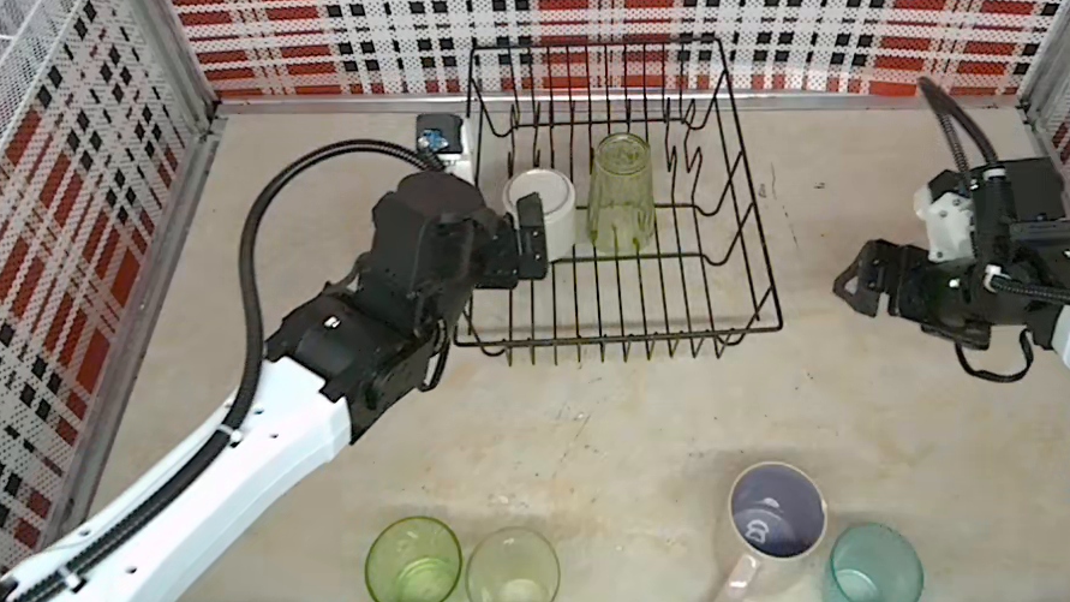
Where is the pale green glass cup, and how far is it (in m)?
(513, 561), 0.739 m
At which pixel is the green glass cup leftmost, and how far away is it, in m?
(414, 566), 0.831 m
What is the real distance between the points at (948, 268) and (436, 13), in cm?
73.7
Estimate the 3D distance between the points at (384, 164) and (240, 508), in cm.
26.1
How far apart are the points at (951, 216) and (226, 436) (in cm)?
62.6
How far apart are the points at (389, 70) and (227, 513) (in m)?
0.87
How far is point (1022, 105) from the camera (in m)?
1.26
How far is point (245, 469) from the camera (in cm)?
47.7
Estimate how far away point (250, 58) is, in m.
1.22
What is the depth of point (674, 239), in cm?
105.6
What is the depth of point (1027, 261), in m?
0.62
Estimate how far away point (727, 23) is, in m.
1.21
